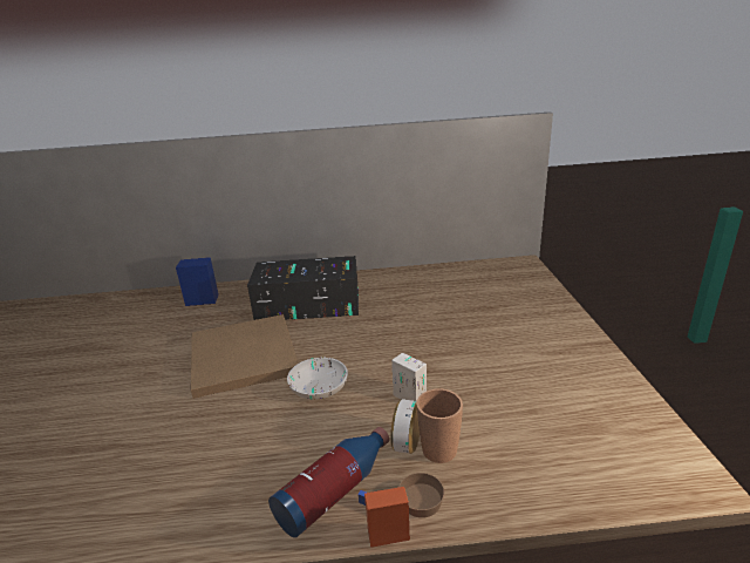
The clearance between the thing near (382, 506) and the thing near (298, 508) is 5.4 centimetres.
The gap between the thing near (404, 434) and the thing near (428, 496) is 4.0 centimetres.
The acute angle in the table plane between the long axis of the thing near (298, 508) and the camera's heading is 45 degrees.
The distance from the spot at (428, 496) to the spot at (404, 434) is 9.7 centimetres.
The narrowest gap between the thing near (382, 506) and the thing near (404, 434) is 11.0 centimetres.
